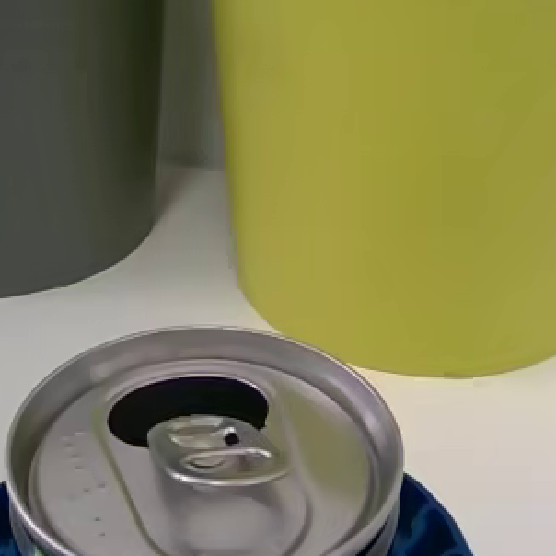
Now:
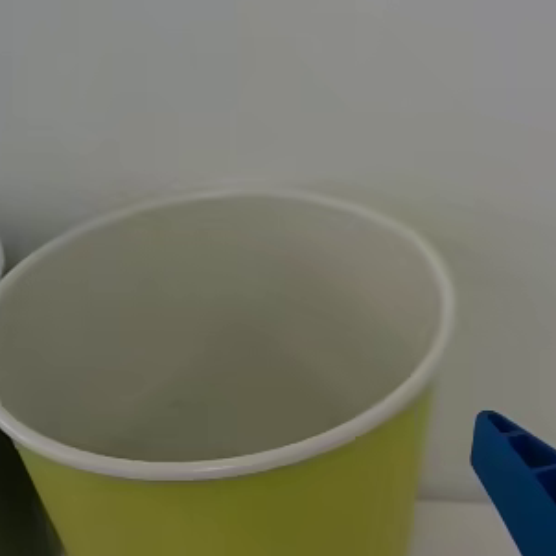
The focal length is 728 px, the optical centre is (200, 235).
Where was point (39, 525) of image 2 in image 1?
[152, 132]
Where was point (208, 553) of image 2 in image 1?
out of view
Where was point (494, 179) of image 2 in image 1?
out of view
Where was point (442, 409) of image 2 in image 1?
out of view
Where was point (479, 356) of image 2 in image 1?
out of view
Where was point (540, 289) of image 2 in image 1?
out of view
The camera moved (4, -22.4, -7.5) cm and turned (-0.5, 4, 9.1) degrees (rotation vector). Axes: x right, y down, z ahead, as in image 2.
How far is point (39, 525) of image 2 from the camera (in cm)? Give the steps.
Same point in image 1: (152, 132)
Lens distortion: small
Corrected for the turn = (152, 132) rotated by (0.5, -4, -9.1) degrees = (84, 138)
Disparity in y = 138 - 525 = -387 px
Pixels from centre = 138 - 235 = -97 px
Depth = (focal length × move down - pixels from centre × move ahead) / disparity = (728 × (-22.4) - (-97) × (-7.5)) / (-387) = (-16307.2 - 727.5) / (-387) = -17034.7 / (-387) = 44.0 cm
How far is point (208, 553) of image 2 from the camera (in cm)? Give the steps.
Same point in image 1: out of view, so can't triangulate
Depth by eye ≈ 26.1 cm
